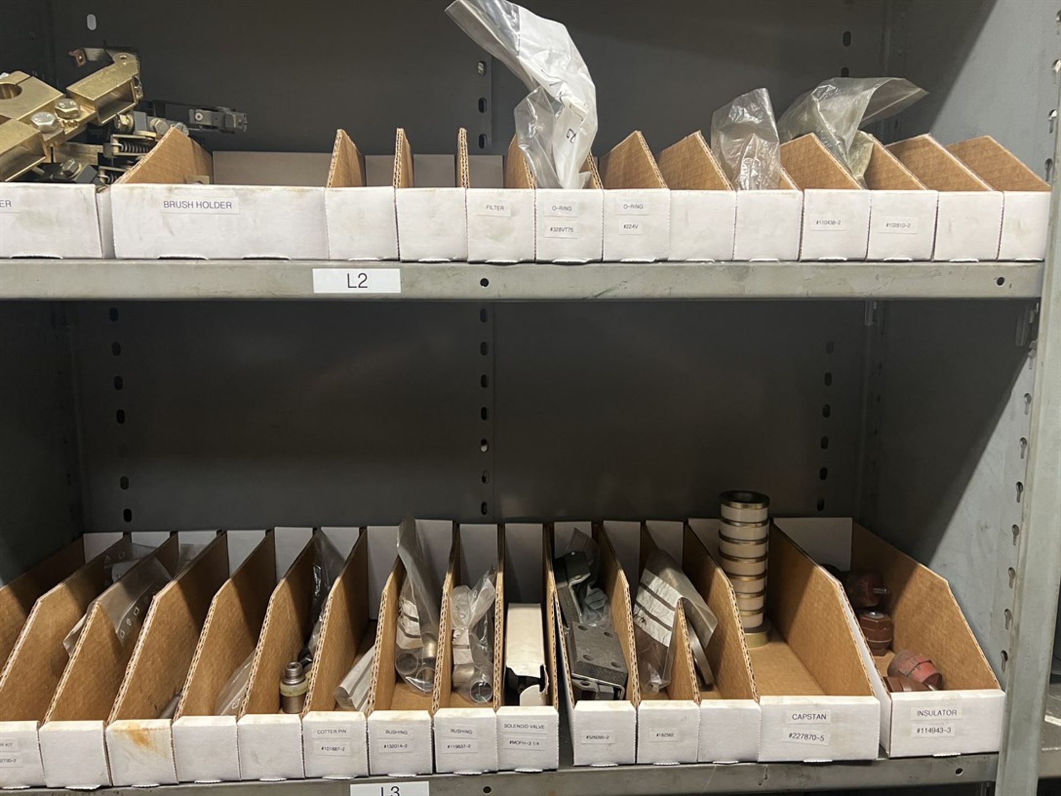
> How far would I have to move to get from the surface at column 546, row 343 to the corrugated cardboard partition at column 230, row 628 in a straight line?
Approx. 484 millimeters
> I want to know how far the corrugated cardboard partition at column 230, row 628 is from the camera.
Approx. 823 millimeters
> Taking 2300 millimeters as the threshold, is the stack of ceramic rings beyond it from the camera?
No
> Which is closer: the cardboard divider at column 161, row 671, the surface at column 292, row 511?
The cardboard divider at column 161, row 671
> In this picture, how far from the camera is the clear plastic bag at column 416, row 613?
Approx. 882 millimeters
> Find the distance between the small metal part in bag at column 588, row 638 and the camera.
Approx. 824 millimeters
> What's the range from the camera to the surface at column 546, row 343?
Approx. 1019 millimeters
> Is the distance from the camera to the surface at column 840, row 449 greater than the distance to the surface at column 993, row 104?
Yes
